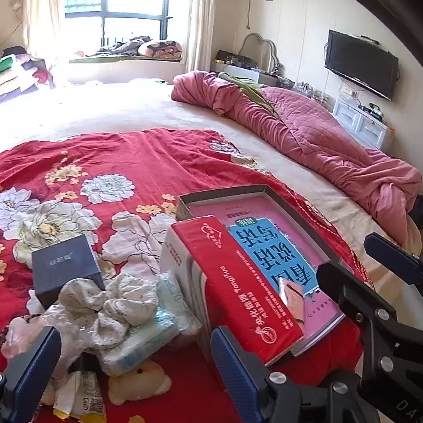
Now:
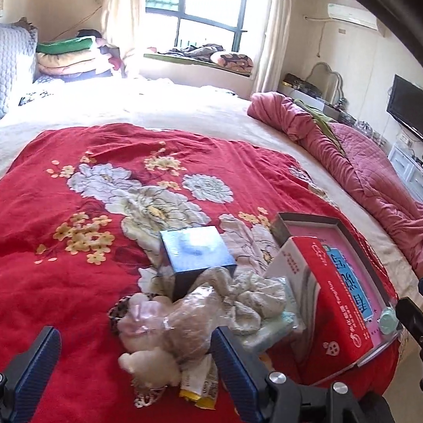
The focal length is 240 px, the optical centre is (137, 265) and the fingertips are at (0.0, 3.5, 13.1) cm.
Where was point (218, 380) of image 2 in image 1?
[102, 394]
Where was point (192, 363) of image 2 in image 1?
[60, 382]
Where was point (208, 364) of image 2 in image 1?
[77, 381]
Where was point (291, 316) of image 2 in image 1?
[171, 318]
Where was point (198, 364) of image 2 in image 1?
[65, 383]
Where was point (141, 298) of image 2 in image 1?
[17, 322]
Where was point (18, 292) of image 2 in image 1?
out of view
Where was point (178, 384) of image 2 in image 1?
[52, 403]
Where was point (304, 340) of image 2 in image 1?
[205, 340]
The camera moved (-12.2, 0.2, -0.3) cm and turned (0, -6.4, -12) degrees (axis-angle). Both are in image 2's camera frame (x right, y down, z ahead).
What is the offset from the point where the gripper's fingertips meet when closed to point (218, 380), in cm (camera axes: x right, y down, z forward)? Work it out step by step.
Same point in image 1: (102, 394)
Lens distortion: too large to triangulate
Depth ≈ 22.5 cm
Right of the camera ≈ 8.6 cm
Down from the camera ≈ 12.2 cm
From the fingertips = (right, down, depth) - fingertips = (8.6, 12.2, 22.5) - (0.0, 3.5, 13.1) = (8.6, 8.7, 9.4) cm
Between the fingers? no
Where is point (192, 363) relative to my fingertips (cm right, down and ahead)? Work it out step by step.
Same point in image 1: (60, 382)
Lens distortion: too large to triangulate
Depth ≈ 20.8 cm
Right of the camera ≈ 5.2 cm
Down from the camera ≈ 9.2 cm
From the fingertips = (right, down, depth) - fingertips = (5.2, 9.2, 20.8) - (0.0, 3.5, 13.1) = (5.2, 5.7, 7.7) cm
Between the fingers? no
